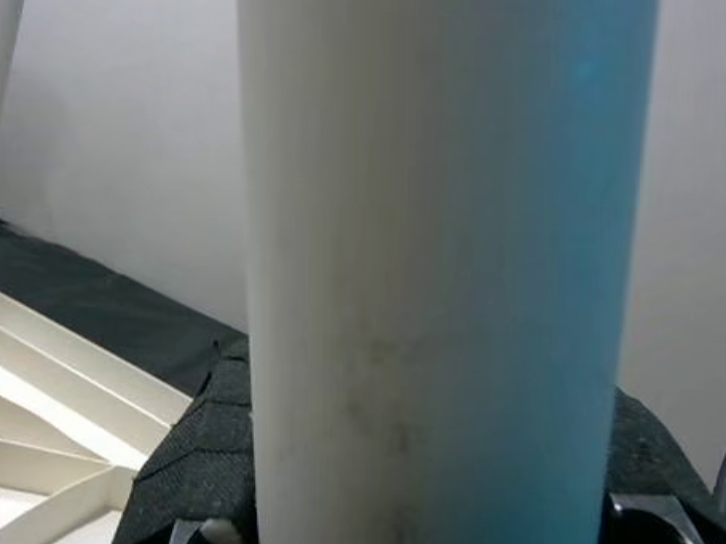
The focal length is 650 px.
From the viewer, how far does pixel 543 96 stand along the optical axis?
0.164 ft

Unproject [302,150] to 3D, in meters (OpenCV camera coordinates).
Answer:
(-0.005, -0.010, 0.053)

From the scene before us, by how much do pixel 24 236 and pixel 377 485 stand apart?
0.93m

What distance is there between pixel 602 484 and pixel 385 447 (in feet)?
0.07

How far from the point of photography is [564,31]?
1.94 inches

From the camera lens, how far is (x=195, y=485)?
6.4 cm

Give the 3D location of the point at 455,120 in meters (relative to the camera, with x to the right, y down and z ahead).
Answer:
(0.007, -0.011, 0.050)

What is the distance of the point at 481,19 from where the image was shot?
0.05 m

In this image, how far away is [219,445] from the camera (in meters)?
0.07

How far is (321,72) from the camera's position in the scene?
0.05 meters

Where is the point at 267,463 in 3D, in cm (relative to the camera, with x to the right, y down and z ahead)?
(-0.9, 1.8, 6.1)

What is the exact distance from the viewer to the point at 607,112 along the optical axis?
0.05 metres

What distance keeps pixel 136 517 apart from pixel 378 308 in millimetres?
33

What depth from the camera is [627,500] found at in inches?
2.55

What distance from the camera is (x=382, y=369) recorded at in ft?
0.18

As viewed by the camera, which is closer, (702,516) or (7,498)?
(702,516)

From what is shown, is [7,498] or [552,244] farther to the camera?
[7,498]

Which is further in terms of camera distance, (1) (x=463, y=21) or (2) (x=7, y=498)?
(2) (x=7, y=498)

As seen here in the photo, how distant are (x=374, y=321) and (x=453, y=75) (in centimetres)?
2.0

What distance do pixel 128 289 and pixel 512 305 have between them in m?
0.84
